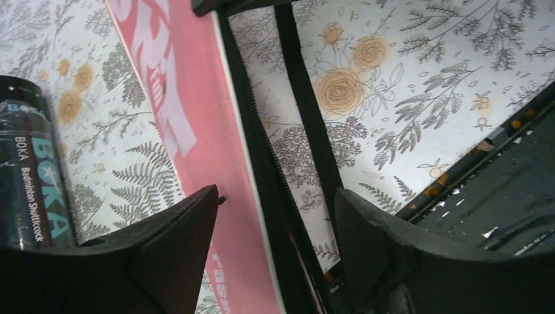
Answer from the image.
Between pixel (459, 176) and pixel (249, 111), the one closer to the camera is pixel (249, 111).
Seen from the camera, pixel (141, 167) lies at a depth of 30 cm.
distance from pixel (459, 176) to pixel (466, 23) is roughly 12 cm
